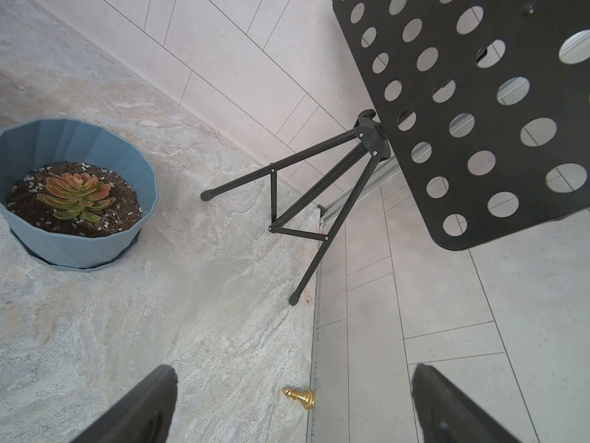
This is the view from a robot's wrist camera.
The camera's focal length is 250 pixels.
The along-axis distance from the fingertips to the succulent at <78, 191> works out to 8.2 inches.
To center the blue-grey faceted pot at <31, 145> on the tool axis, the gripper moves 11.1 inches to the left and 2.0 inches up.
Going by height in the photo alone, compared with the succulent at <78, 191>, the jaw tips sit lower.
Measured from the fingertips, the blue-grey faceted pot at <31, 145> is 14.0 inches away.
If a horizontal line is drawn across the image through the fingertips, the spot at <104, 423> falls below it.
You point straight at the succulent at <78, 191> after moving 9.7 inches to the left and 0.2 inches up.
